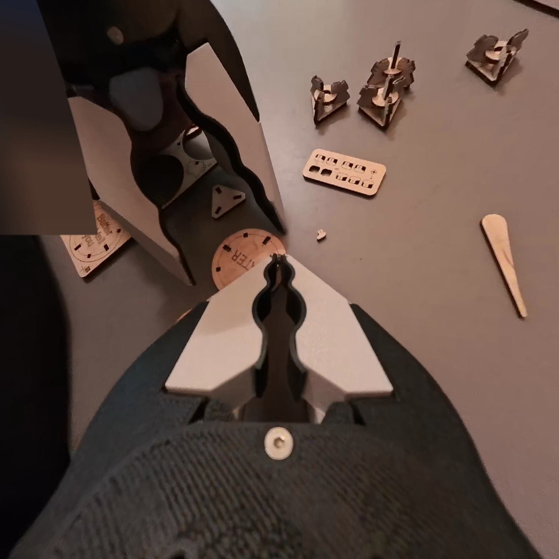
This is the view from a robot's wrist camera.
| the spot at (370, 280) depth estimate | 147 millimetres. |
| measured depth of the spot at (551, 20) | 169 millimetres. |
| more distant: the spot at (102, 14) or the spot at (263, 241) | The spot at (263, 241). |
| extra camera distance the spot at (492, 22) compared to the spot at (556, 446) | 69 millimetres. |
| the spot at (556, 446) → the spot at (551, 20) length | 279 millimetres. |
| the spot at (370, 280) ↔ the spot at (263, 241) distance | 75 millimetres. |
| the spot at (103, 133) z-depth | 109 millimetres. |
